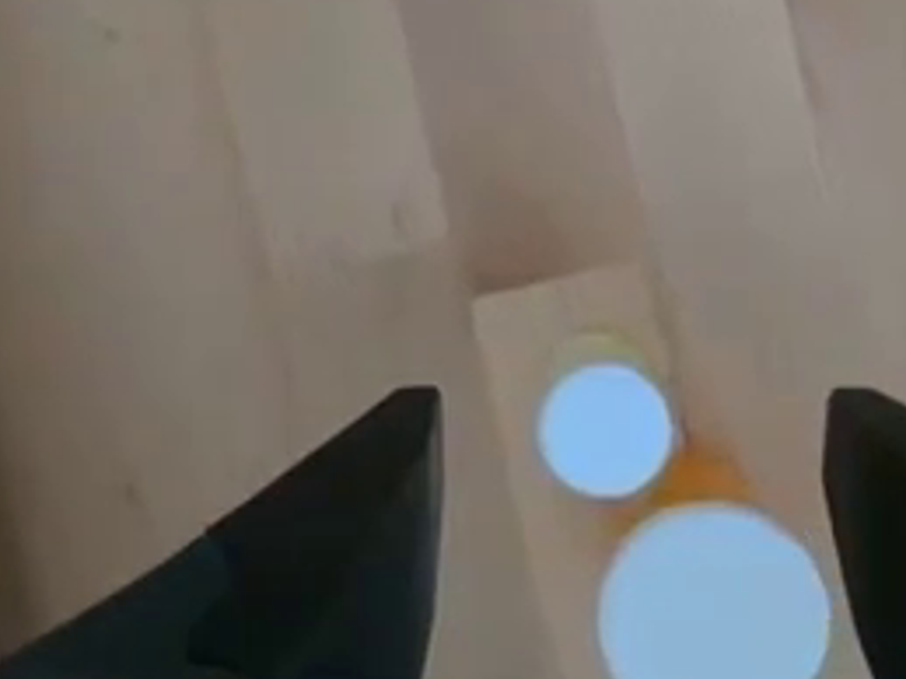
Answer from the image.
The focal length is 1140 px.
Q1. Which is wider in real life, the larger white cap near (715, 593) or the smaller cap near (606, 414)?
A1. The larger white cap.

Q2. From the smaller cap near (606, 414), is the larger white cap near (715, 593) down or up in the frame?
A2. Down.

